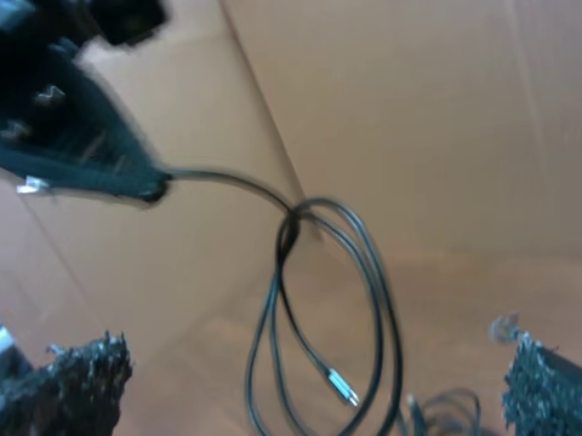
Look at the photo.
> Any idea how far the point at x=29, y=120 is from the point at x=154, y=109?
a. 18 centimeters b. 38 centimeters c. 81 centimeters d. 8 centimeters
c.
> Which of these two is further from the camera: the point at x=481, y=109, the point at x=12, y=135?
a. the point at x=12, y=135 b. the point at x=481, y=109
b.
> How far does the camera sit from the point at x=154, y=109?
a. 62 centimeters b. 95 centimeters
b.
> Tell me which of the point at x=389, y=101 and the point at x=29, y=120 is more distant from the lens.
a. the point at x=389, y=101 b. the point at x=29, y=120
a.
